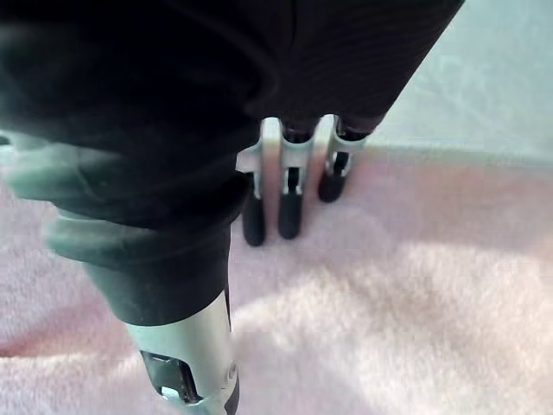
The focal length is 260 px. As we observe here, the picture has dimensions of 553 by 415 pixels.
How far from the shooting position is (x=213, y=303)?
0.077 m

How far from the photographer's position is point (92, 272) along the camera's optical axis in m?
0.063

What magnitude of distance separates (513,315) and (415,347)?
6.2 centimetres

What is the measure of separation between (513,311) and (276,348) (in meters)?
0.148

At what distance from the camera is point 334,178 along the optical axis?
0.154 meters

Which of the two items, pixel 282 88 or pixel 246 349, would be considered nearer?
pixel 282 88

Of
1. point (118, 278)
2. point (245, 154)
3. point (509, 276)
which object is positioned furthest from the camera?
point (509, 276)

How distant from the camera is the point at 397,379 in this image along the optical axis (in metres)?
0.164

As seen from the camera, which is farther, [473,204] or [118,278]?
[473,204]

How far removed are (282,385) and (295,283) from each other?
0.223ft

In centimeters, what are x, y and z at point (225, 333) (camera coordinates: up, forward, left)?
(-3.9, 8.7, 1.5)

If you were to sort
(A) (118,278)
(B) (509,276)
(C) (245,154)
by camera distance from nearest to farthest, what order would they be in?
1. (A) (118,278)
2. (C) (245,154)
3. (B) (509,276)

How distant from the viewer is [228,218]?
0.069 meters

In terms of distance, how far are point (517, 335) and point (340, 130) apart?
0.168 meters

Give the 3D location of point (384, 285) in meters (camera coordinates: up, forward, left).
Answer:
(-0.044, 0.164, -0.072)

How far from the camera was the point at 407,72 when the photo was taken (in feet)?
0.225

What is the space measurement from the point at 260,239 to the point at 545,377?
198mm

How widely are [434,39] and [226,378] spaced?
0.118 meters

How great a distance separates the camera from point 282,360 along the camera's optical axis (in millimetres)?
170

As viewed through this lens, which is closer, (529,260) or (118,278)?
(118,278)

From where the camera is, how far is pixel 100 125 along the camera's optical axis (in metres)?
0.044

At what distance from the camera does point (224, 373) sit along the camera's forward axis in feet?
0.298

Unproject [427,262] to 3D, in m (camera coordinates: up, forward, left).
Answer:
(-0.029, 0.162, -0.097)
